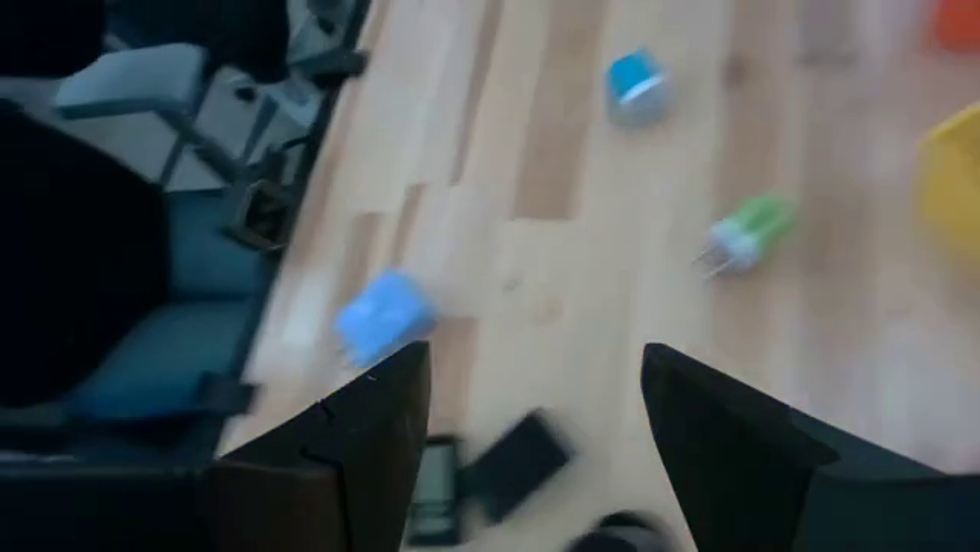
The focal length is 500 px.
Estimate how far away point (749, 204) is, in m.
0.277
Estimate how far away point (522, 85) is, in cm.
39.0
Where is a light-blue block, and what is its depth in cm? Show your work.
Location: (386, 319)
Endpoints: (348, 350), (420, 290)
Apparent size = sqrt((420 - 348)^2 + (350 - 290)^2) = 94 px
Real size ≈ 6.1 cm
Distance from the camera = focal length * real size / apparent size = 500 * 6.1 / 94 = 32.4 cm
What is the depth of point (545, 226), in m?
0.342
